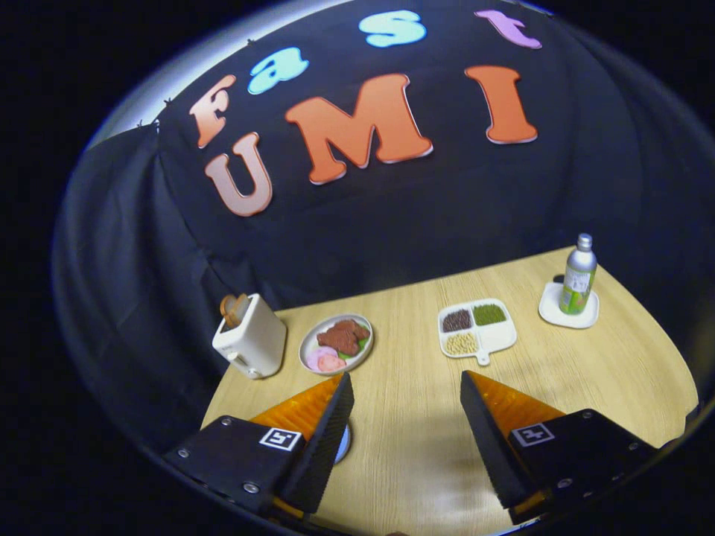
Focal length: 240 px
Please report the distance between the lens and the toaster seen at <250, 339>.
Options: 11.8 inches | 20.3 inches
20.3 inches
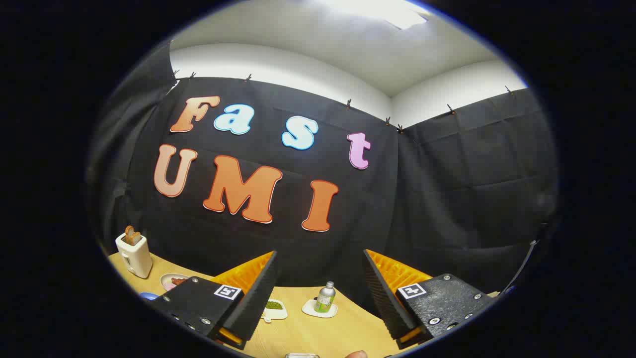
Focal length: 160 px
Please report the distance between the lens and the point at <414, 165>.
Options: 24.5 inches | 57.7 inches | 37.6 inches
37.6 inches
